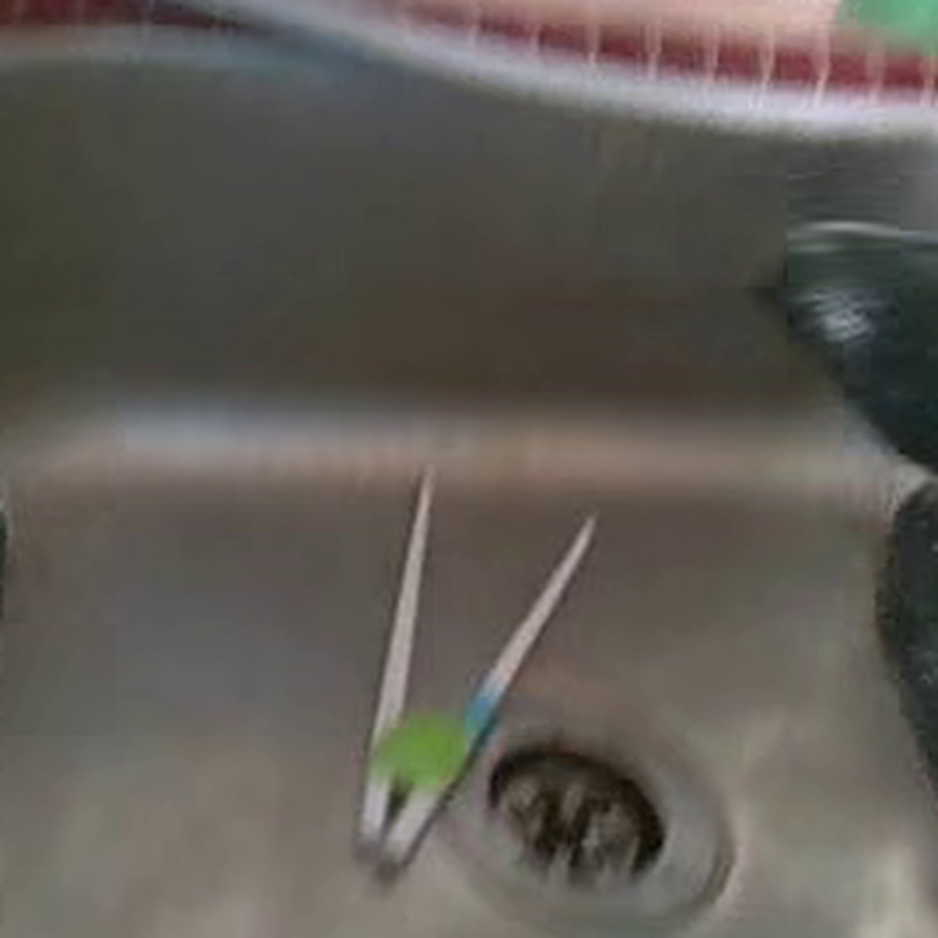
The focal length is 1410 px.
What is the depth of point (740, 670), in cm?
44.8
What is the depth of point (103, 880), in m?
0.35
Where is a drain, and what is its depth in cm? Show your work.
Pixel: (586, 824)
Edge pixels: (482, 759), (712, 893)
Apparent size = √((712 - 482)² + (893 - 759)²) = 266 px
True size ≈ 7.2 cm
Depth = focal length × true size / apparent size = 1410 × 7.2 / 266 = 38.2 cm
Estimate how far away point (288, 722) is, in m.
0.40
